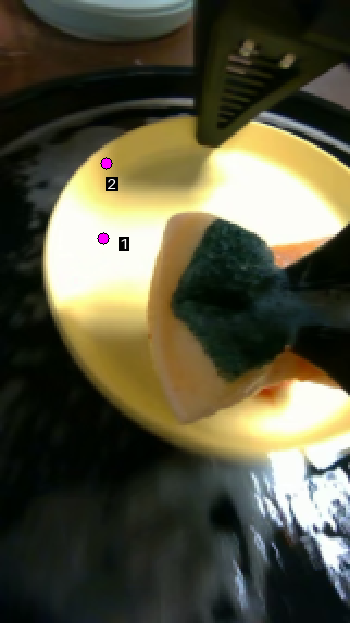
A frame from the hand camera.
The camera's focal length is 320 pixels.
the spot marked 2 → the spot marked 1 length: 4 cm.
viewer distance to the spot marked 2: 17 cm.
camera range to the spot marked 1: 16 cm.
